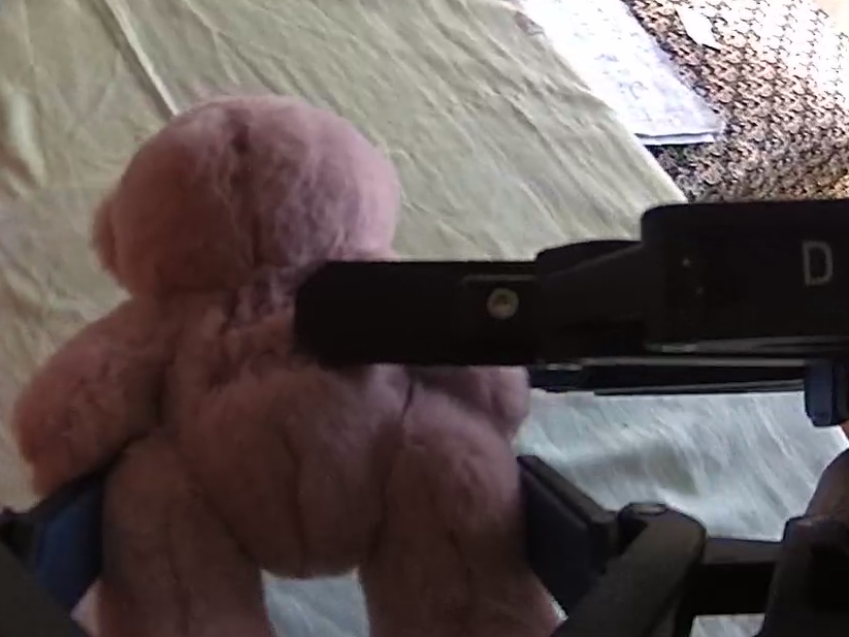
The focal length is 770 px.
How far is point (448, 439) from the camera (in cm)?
11.9
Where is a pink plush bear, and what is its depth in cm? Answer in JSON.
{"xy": [259, 460], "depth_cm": 11.5}
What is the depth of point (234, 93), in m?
0.300
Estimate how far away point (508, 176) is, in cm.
31.4
